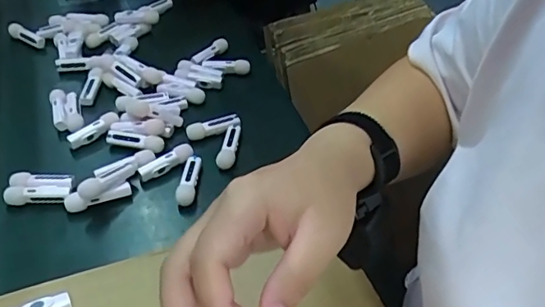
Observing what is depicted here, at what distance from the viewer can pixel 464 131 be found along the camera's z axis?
34.8 centimetres

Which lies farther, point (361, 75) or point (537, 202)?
point (361, 75)

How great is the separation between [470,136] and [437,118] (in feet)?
0.187

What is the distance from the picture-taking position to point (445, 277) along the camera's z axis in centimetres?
30.4

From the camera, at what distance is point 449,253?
0.307 metres

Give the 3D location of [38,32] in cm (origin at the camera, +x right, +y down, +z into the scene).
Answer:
(-33.8, -17.5, 72.4)

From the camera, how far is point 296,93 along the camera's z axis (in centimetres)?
78.7

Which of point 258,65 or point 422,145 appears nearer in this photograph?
point 422,145

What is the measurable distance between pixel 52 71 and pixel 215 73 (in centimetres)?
23.3

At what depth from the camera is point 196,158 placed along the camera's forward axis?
55.7 cm

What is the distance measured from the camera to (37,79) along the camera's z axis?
0.705 meters

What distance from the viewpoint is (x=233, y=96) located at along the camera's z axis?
2.238ft

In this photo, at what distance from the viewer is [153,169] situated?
21.45 inches

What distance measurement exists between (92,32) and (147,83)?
0.144 meters

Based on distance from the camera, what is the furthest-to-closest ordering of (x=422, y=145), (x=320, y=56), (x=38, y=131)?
1. (x=320, y=56)
2. (x=38, y=131)
3. (x=422, y=145)

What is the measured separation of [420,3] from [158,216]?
24.13 inches

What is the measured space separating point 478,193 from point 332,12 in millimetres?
618

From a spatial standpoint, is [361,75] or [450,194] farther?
[361,75]

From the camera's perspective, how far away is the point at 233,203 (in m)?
0.250

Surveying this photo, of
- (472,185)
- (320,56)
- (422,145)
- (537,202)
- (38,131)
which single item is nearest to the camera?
(537,202)

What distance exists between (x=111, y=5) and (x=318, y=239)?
2.274 feet

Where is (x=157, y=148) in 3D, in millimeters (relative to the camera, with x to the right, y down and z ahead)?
(-133, -5, 577)

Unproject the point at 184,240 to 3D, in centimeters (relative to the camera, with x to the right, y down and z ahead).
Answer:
(-4.6, 4.5, 25.9)
